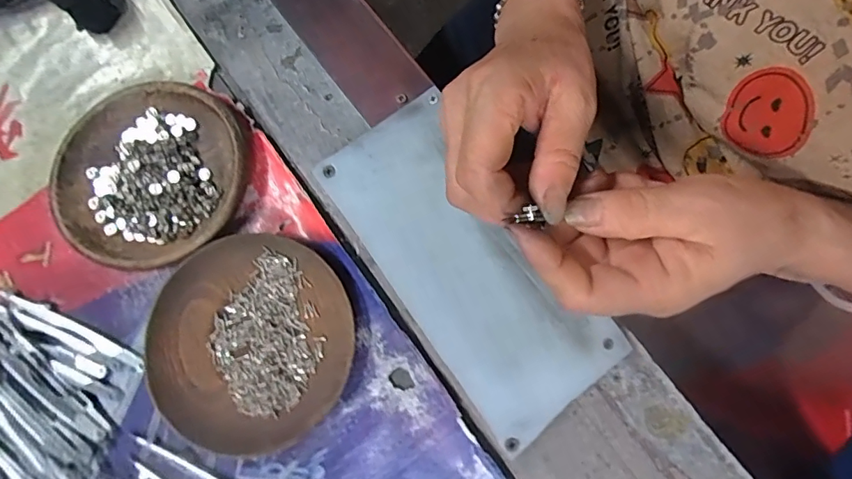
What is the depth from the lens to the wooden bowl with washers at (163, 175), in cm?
30.1
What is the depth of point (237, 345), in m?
0.27
